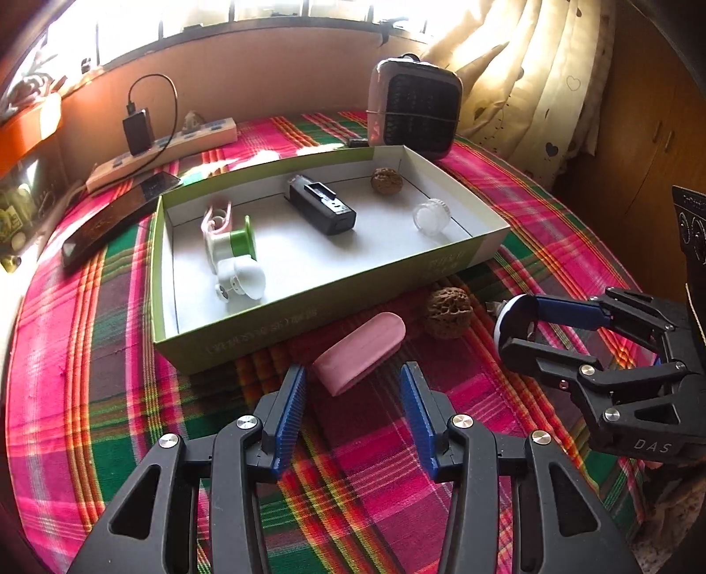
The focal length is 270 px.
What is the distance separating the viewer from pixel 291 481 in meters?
0.10

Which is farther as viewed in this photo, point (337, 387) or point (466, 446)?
point (337, 387)

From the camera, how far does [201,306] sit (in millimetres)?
149

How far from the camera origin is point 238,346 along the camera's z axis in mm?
125

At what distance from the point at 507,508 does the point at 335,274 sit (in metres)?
0.18

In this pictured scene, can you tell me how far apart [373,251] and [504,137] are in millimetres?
696

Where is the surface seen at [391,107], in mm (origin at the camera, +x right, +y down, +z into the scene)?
(43, -218, 249)

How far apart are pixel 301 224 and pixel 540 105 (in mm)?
815

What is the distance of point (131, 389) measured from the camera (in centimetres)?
11.3

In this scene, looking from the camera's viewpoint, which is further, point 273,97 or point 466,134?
point 466,134

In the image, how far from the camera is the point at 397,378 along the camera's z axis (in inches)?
5.45

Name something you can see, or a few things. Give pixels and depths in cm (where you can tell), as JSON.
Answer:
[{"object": "small heater", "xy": [415, 113], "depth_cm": 25.8}, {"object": "pink clip", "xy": [360, 351], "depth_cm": 12.3}, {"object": "small clear jar", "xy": [430, 220]}, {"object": "dark phone", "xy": [115, 219]}, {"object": "black charger", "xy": [137, 132]}, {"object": "walnut", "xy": [386, 180], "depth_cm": 22.6}]

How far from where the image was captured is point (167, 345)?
98 millimetres

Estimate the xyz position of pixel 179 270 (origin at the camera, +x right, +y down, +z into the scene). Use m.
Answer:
(-0.122, -0.021, 0.164)

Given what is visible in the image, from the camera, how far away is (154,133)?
340mm

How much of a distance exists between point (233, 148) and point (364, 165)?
0.666ft

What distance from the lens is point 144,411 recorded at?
4.22 inches

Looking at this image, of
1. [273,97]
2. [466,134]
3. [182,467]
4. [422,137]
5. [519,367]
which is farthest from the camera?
[466,134]
